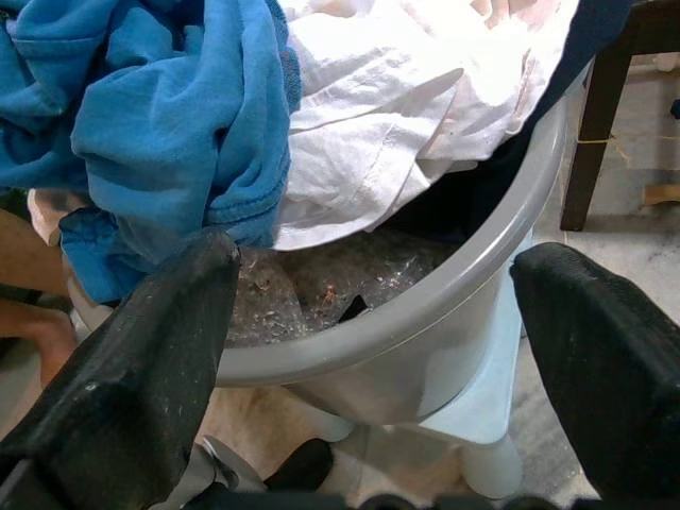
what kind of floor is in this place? it looks like a pale, stone-like floor with some marbled patches.
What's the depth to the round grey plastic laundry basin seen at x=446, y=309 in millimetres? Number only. 172
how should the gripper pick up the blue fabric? pinch a thick bunched fold and lift slowly so it doesn't drag other pieces along with it.
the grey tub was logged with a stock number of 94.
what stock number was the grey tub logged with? the grey tub's stock number is 94.
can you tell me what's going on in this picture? a dark two-fingered gripper is held over a round grey tub with blue and white fabric piled at its edge, and a light plastic stool seems to be underneath.
